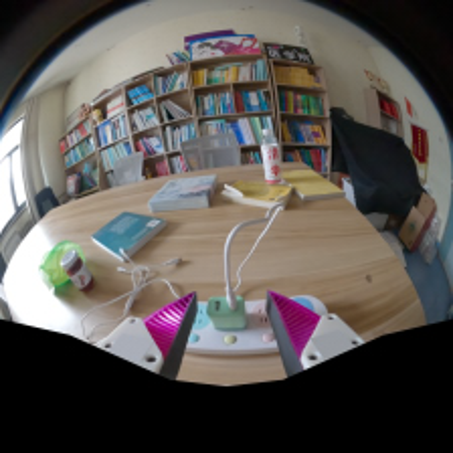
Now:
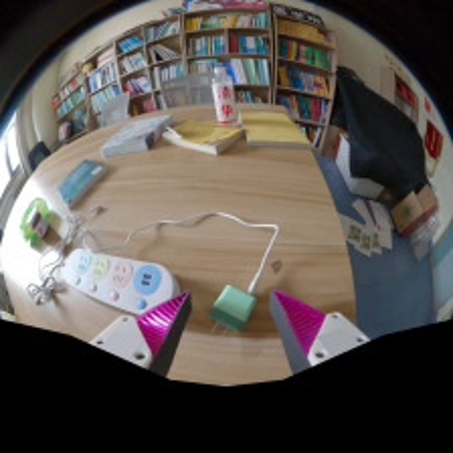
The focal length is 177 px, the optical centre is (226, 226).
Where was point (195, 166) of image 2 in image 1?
[270, 220]
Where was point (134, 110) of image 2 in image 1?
[147, 173]
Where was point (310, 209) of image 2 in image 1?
[367, 238]
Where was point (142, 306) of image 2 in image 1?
hidden
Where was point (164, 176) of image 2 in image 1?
[246, 230]
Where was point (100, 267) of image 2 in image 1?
hidden
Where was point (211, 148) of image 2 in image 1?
[277, 204]
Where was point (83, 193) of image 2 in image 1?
[141, 245]
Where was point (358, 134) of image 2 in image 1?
[359, 173]
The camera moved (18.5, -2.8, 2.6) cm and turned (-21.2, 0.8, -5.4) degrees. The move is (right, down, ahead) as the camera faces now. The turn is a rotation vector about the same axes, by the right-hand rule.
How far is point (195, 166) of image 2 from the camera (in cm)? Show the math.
In image 1: (270, 220)
Lens distortion: small
Without the rotation = (270, 220) rotated by (21.2, -0.8, 5.4) degrees = (275, 155)
Parallax in x = 275 - 195 = 80 px
Pixels from centre = 275 - 226 = 49 px
Depth = (focal length * move right - pixels from centre * move ahead) / parallax = (177 * 18.5 - 49 * 2.6) / 80 = (3274.5 - 127.4) / 80 = 3147.1 / 80 = 39.3 cm
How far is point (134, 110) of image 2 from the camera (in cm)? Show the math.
In image 1: (147, 173)
Lens distortion: too large to triangulate
Depth by eye: about 147.1 cm
